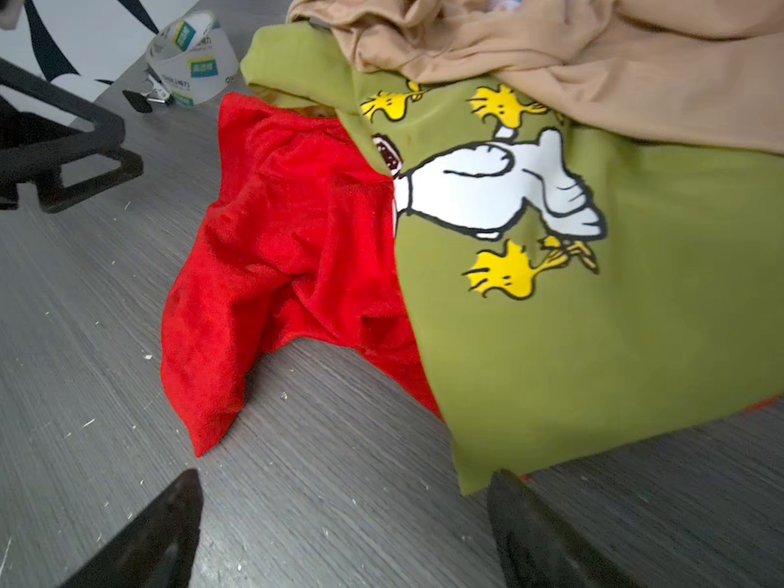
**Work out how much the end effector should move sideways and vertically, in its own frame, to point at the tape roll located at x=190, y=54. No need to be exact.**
You'd move 160 mm left and 145 mm up.

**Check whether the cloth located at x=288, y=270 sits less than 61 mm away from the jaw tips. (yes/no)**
no

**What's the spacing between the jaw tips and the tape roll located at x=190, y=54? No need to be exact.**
415 mm.

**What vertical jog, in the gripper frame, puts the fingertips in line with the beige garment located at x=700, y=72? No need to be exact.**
Estimate: 108 mm up.

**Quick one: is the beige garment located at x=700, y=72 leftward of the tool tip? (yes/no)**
no

